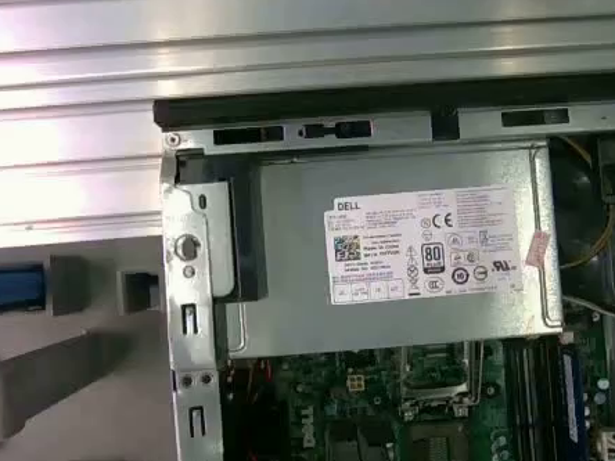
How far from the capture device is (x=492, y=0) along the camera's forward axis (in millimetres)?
390

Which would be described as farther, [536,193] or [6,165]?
[6,165]

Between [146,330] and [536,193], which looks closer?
[536,193]

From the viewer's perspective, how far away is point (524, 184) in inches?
8.65

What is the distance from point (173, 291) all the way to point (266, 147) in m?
0.06

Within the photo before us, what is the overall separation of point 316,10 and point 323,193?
0.22 m

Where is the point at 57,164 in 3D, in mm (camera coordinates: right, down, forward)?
(-173, -46, 383)

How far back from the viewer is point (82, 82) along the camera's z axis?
0.39 metres

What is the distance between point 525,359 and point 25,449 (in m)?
0.33

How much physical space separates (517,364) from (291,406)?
0.488ft

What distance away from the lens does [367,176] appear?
0.721 ft

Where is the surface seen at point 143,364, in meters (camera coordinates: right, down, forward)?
(-0.110, 0.090, 0.369)

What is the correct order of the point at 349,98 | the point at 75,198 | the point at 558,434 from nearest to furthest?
1. the point at 349,98
2. the point at 558,434
3. the point at 75,198

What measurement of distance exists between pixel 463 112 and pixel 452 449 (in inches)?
9.34

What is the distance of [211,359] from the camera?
20.5 cm

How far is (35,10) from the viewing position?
38.9 cm

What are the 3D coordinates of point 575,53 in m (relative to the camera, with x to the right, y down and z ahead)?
(0.193, -0.128, 0.388)

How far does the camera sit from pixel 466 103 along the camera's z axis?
0.21 metres

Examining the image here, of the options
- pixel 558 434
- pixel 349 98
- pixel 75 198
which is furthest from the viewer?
pixel 75 198

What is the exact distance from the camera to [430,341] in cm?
21.8

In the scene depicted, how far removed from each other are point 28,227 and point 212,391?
9.61 inches

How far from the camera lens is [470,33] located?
0.39 meters
